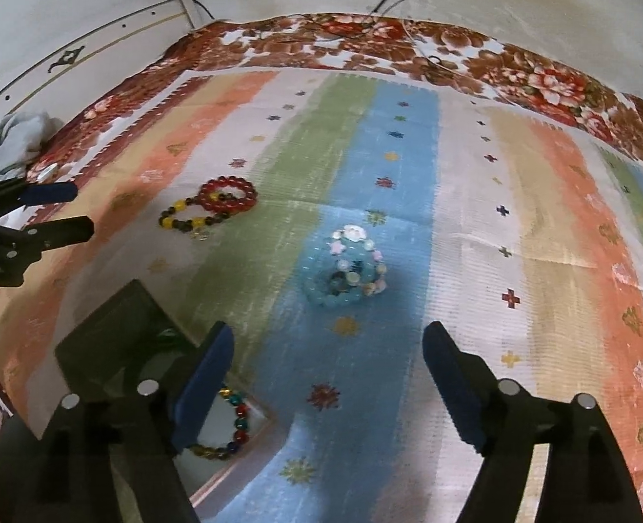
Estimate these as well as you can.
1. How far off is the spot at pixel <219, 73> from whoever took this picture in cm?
It's roughly 62.2 cm from the lens.
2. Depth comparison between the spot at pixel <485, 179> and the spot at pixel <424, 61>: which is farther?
The spot at pixel <424, 61> is further away.
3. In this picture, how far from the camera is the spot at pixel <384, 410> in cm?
Roughly 19.0 cm from the viewpoint.
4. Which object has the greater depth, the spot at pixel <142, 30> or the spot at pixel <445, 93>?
The farther one is the spot at pixel <142, 30>.
